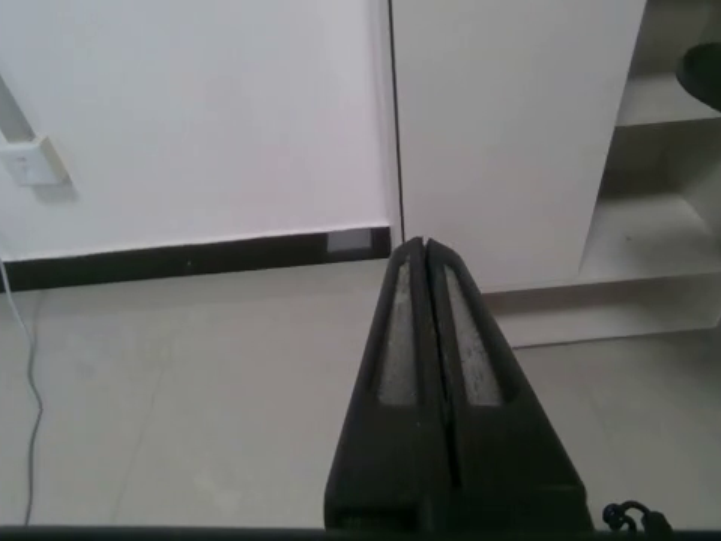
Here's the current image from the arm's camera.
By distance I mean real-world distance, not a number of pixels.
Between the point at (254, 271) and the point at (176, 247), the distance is 5.1 inches.
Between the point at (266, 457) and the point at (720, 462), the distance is 21.1 inches.
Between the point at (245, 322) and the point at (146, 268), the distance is 8.2 inches.
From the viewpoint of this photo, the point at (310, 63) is 25.2 inches away.
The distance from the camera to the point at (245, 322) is 29.6 inches.
